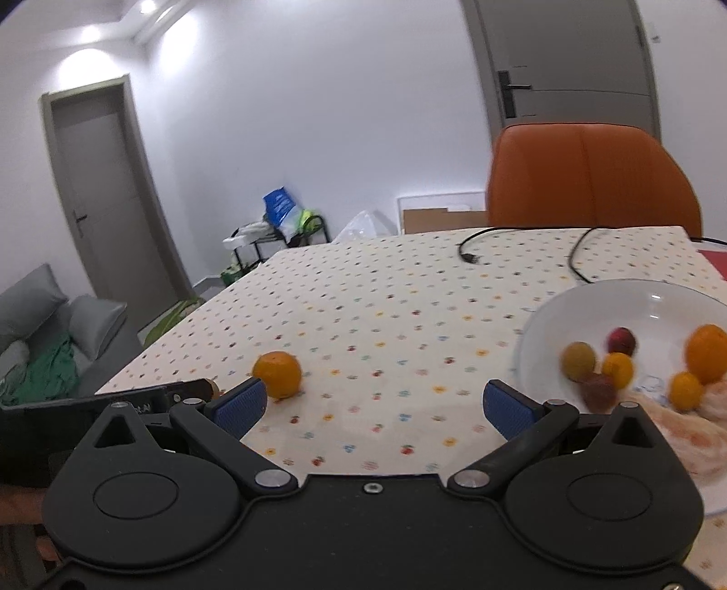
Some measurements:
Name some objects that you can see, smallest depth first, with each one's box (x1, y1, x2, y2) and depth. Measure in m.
1. dark red fruit: [578, 373, 617, 414]; 0.161 m
2. orange fruit: [601, 352, 634, 390]; 0.169 m
3. small yellow fruit: [560, 342, 596, 382]; 0.185 m
4. dark red fruit: [607, 327, 637, 356]; 0.188 m
5. white plate: [515, 279, 727, 516]; 0.197 m
6. orange fruit: [252, 351, 302, 399]; 0.244 m
7. brown leather chair: [487, 123, 702, 237]; 0.529 m
8. gray cushion: [69, 295, 126, 361]; 1.207 m
9. cardboard box: [403, 208, 489, 234]; 1.677 m
10. blue plastic bag: [264, 187, 303, 242]; 1.846 m

